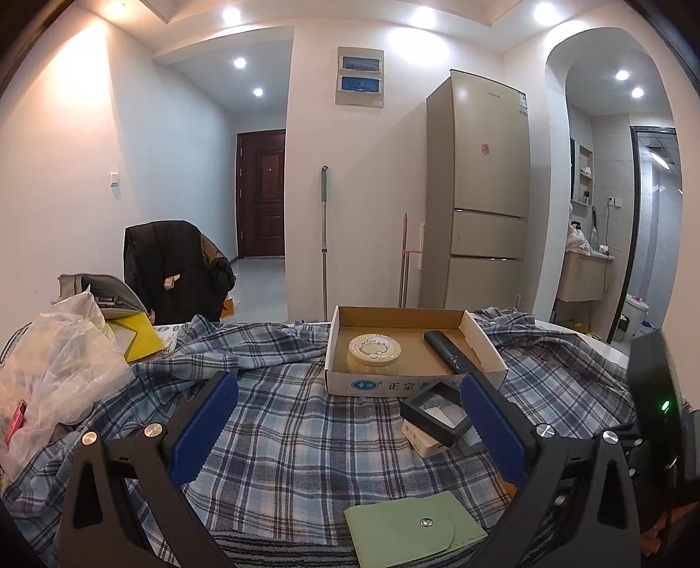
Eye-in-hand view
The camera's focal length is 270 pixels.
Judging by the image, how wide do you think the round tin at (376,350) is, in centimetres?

I'd estimate 6.6 cm.

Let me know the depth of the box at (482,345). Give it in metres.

0.383 m, roughly.

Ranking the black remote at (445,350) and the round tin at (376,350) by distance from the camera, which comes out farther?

My answer is the black remote.

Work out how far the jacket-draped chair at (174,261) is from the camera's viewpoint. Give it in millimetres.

It's 1214 mm away.

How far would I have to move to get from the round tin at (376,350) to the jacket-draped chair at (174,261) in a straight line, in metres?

I'd say 1.331 m.

